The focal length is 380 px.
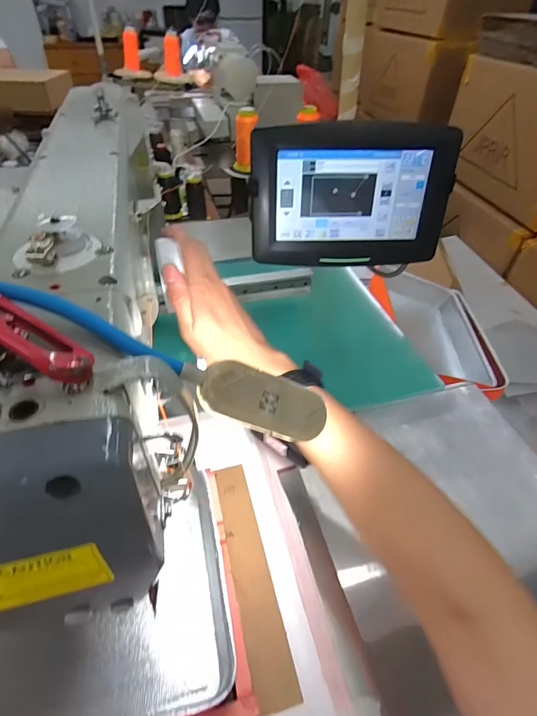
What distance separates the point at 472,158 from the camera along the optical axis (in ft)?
4.407

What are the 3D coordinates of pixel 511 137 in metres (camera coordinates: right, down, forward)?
(0.751, -0.680, 1.187)

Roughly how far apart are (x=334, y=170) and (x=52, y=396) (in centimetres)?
34.2

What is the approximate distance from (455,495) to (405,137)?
14.50 inches

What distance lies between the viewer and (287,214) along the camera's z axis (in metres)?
0.405

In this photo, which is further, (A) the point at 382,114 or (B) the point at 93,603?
(A) the point at 382,114

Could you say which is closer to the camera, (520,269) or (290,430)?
(290,430)

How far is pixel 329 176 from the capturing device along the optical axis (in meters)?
0.390

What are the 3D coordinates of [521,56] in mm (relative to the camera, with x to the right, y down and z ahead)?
(734, -876, 1116)

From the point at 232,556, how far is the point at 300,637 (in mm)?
86

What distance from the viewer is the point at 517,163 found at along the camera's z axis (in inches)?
46.30

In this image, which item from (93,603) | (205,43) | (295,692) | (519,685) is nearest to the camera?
(519,685)

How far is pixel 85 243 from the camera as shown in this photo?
0.829ft

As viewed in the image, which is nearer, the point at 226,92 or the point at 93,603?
the point at 93,603

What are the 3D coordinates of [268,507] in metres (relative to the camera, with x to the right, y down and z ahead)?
(0.000, 0.152, 0.389)

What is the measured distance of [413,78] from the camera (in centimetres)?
172.8

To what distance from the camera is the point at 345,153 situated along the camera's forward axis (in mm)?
379

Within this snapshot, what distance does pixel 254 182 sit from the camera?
391 millimetres

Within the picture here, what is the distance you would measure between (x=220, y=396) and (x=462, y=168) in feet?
5.094

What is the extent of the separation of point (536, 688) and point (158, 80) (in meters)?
1.573

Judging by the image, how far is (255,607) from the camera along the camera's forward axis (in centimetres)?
32.7

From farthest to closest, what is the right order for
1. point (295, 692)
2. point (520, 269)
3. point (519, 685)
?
point (520, 269)
point (295, 692)
point (519, 685)

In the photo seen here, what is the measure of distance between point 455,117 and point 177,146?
998 millimetres
